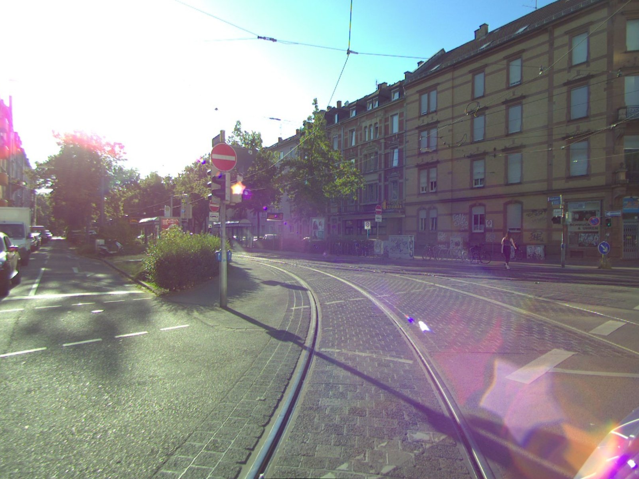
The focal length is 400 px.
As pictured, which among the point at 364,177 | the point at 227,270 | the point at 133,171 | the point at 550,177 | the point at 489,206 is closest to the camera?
the point at 227,270

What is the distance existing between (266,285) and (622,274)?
13493 millimetres

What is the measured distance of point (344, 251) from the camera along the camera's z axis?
1256 inches

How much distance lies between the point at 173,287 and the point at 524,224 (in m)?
28.1

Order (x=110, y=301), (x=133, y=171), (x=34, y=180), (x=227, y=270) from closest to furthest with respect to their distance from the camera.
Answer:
1. (x=110, y=301)
2. (x=227, y=270)
3. (x=34, y=180)
4. (x=133, y=171)

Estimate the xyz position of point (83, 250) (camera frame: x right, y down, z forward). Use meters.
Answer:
(-18.34, 0.78, 30.14)

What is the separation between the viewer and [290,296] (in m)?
9.16

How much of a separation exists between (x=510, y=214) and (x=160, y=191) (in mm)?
63986

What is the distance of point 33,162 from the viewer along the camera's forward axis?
46060mm

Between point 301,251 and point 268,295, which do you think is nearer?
point 268,295

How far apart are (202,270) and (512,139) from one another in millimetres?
28391

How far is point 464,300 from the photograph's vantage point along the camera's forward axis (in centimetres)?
867

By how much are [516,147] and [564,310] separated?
2736cm

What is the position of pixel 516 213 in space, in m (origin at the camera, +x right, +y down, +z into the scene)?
(15.53, -2.00, 31.90)

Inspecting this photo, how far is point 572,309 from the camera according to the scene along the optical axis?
26.2ft

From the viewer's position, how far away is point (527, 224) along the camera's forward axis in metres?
30.9

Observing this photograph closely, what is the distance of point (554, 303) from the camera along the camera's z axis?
8496mm

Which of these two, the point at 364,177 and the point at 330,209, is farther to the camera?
the point at 330,209

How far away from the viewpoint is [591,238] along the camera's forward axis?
27.4m

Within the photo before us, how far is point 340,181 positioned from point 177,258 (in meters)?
31.1

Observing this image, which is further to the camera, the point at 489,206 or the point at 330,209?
the point at 330,209

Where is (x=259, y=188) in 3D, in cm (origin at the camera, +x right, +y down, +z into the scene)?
(-674, -554, 4420)

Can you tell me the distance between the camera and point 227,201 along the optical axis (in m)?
47.1
